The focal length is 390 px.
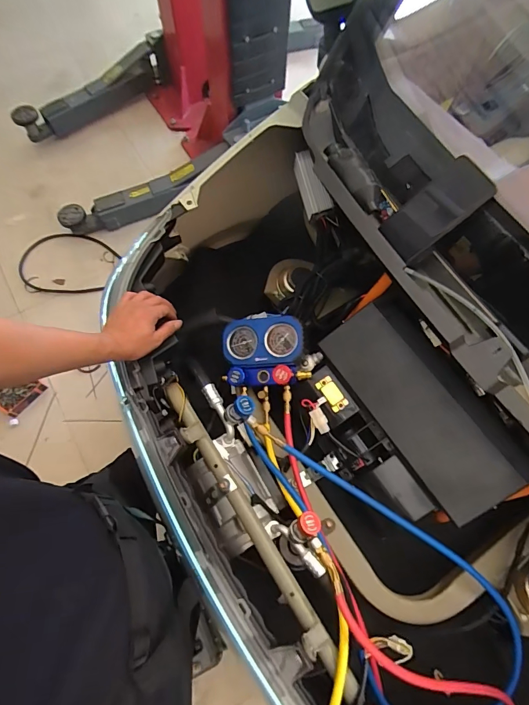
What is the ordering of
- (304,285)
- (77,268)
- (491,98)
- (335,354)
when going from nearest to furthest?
(335,354) → (304,285) → (491,98) → (77,268)

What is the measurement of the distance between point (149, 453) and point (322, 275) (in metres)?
0.47

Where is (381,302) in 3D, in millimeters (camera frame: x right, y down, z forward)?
(205, -89, 685)

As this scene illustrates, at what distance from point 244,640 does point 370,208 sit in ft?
2.12

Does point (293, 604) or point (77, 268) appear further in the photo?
point (77, 268)

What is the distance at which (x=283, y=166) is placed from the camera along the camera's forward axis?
2.849 feet

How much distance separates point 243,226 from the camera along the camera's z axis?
1.07 metres

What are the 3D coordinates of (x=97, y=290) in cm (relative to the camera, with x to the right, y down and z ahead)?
(-70.3, -25.9, 163.9)

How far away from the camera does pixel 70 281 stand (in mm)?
1610

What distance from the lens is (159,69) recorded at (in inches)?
75.43

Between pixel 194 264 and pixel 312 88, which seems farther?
pixel 194 264

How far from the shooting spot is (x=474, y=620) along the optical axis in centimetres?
61.5

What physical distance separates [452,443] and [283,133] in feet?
2.12

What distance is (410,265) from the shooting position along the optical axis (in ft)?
1.94

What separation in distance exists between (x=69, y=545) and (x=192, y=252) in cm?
77.7

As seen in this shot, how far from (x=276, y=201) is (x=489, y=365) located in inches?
28.06

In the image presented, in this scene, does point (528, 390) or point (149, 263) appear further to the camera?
point (149, 263)

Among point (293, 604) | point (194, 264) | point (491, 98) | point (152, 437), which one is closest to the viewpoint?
point (293, 604)

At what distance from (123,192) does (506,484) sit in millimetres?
1704

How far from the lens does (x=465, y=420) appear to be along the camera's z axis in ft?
2.00

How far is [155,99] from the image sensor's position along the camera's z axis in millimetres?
1877

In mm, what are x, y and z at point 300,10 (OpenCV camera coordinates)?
(198, -1874, 2135)

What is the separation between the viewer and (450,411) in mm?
618
